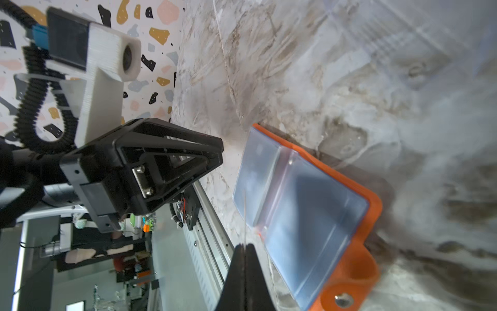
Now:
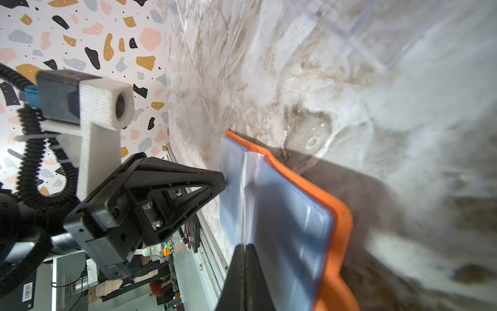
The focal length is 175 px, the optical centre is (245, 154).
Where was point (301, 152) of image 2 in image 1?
[334, 155]
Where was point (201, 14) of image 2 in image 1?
[244, 11]
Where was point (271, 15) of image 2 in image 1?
[327, 40]
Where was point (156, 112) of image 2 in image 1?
[160, 88]
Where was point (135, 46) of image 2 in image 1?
[151, 16]
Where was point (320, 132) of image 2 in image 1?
[356, 143]
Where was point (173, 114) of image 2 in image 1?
[181, 94]
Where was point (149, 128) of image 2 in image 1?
[150, 102]
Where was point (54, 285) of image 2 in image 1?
[23, 245]
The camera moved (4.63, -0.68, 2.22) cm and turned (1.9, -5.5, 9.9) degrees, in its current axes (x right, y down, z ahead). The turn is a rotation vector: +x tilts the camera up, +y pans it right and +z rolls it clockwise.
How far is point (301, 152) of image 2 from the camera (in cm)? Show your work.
In image 1: (334, 155)
Lens distortion: small
Corrected for the turn = (334, 155) rotated by (-1.9, 5.5, -9.9) degrees = (355, 143)
Parallax in x = 355 - 301 = 54 px
Pixels from centre = 355 - 245 = 110 px
Depth = (focal length · move right - pixels from centre · move ahead) / parallax = (175 · 4.63 - 110 · 2.22) / 54 = (810.25 - 244.2) / 54 = 566.05 / 54 = 10.5 cm
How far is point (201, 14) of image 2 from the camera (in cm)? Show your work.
In image 1: (244, 11)
Lens distortion: small, but non-square pixels can throw off triangulation
Depth by eye ≈ 21.8 cm
